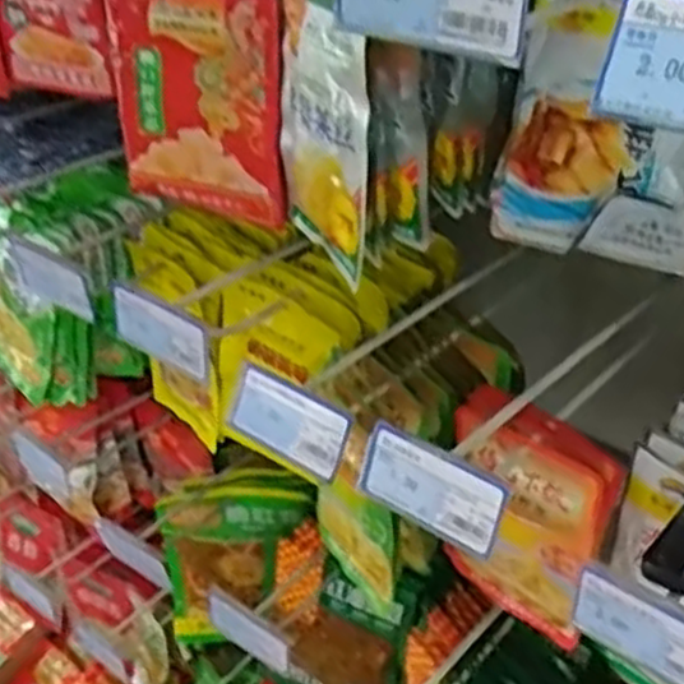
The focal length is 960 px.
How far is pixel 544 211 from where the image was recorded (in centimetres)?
55.9

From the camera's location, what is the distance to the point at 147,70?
1.909ft

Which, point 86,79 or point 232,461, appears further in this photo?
point 232,461

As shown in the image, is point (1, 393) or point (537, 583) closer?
point (537, 583)

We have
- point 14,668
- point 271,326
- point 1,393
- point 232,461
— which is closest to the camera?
point 271,326

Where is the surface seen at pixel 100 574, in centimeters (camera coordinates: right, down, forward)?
(-30.3, 29.2, 119.0)

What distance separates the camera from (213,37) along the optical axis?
550mm

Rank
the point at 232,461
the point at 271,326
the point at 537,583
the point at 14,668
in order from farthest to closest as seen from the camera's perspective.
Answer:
the point at 14,668
the point at 232,461
the point at 271,326
the point at 537,583

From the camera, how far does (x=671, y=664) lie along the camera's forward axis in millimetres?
434

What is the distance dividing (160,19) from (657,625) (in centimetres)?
41.9

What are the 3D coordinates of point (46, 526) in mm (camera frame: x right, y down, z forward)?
(-399, 249, 1284)

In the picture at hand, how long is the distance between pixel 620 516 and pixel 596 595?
126 mm

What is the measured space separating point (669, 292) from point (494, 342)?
14.0cm

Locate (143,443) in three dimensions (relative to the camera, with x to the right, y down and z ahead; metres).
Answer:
(-0.221, 0.113, 1.061)

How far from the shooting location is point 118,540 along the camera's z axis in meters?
0.875

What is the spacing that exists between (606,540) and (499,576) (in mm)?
94

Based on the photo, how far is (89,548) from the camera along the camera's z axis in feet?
3.841

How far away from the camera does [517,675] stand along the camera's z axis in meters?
0.766

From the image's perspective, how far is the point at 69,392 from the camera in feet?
2.780

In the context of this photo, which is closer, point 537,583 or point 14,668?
point 537,583

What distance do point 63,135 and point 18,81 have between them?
189 mm

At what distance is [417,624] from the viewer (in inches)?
31.51

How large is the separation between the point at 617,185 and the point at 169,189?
27.2 centimetres
